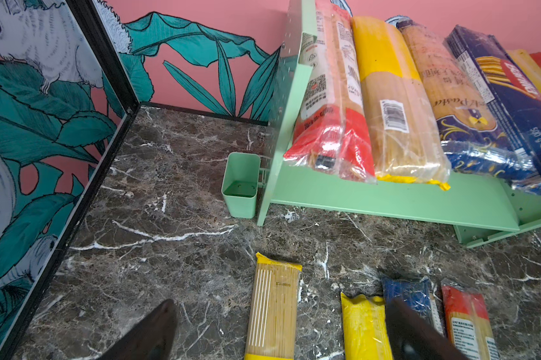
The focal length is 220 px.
**Question:** If the red-ended packet at [332, 148] were picked up and set down right beside the plain yellow-banded packet at [272, 327], would it have moved mostly away from the camera or toward the camera?
**Answer:** away from the camera

**Question:** Holding the gripper still, which way must the red-ended packet at [332, 148] be shifted, right or left as the camera sees it, to end up at the gripper?
**Answer:** left

